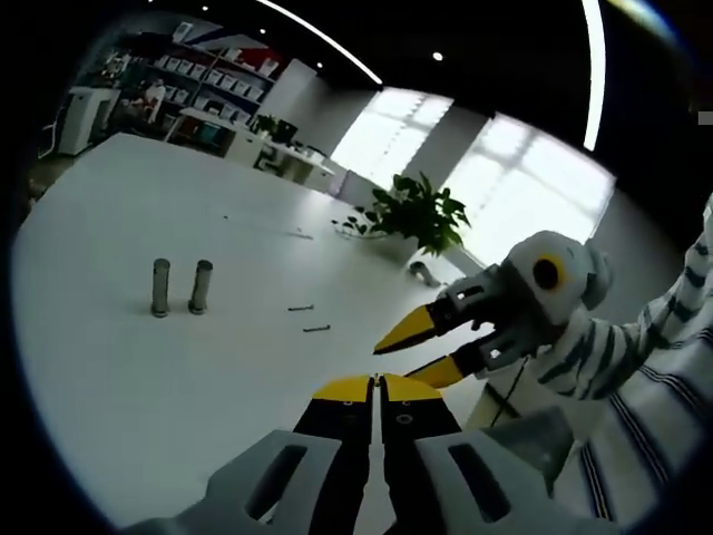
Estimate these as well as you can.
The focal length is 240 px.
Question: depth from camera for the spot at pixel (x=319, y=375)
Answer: 26.9 centimeters.

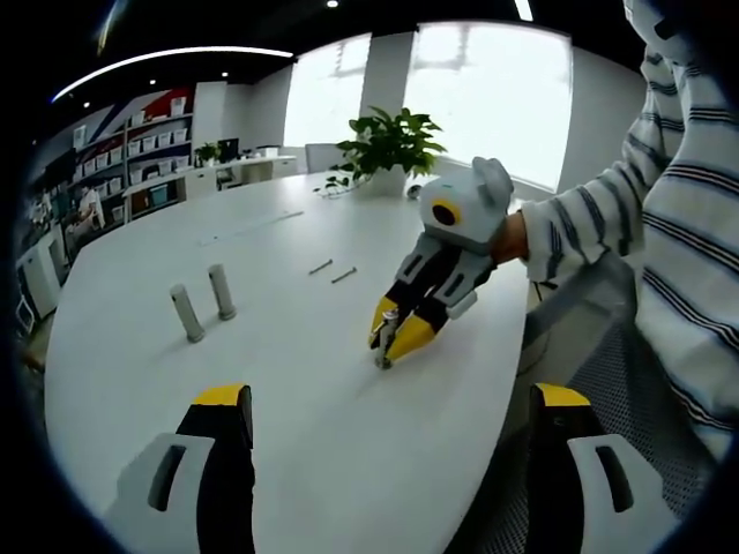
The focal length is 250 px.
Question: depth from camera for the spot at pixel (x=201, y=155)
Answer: 210.3 centimeters.

